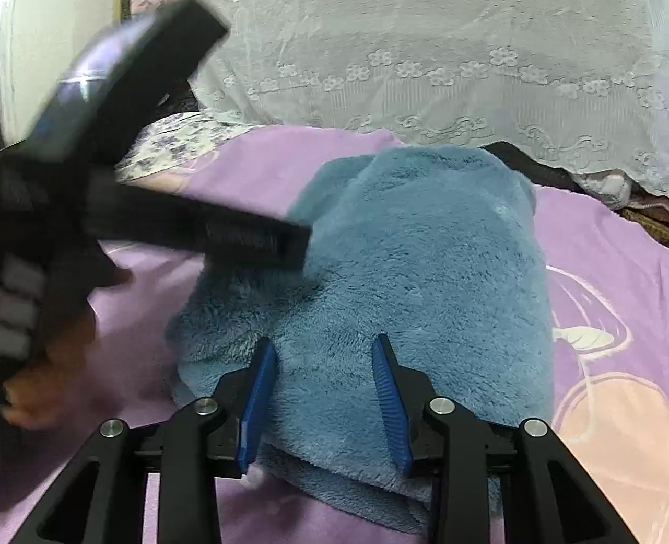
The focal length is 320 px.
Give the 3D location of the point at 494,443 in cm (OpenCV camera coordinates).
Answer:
(4.0, 4.3, 6.5)

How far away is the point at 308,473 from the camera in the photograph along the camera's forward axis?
0.11 m

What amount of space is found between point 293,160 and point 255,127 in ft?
0.87

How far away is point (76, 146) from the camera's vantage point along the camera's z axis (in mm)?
62

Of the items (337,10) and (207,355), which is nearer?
(207,355)

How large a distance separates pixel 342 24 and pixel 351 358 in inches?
25.12

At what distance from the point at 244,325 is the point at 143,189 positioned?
0.214 feet

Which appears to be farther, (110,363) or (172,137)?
(172,137)

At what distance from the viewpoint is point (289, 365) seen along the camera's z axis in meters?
0.11

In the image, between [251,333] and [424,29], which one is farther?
[424,29]

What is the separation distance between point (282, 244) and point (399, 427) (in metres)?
0.07

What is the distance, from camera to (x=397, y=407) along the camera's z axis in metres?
0.08

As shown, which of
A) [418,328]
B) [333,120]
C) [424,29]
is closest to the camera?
[418,328]

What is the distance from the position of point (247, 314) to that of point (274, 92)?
0.68m

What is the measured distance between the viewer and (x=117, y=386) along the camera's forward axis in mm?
139

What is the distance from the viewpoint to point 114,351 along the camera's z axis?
0.16 meters

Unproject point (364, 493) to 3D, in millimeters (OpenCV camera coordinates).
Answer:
(12, 83, 101)

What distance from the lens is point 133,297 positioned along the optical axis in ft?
0.66

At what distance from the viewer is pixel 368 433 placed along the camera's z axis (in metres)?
0.10

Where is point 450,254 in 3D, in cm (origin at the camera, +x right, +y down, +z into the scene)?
(4.9, -0.7, 13.0)

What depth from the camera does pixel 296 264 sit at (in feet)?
0.40

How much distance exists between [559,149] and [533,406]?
0.52 m

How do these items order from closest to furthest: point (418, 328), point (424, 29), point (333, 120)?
point (418, 328), point (424, 29), point (333, 120)
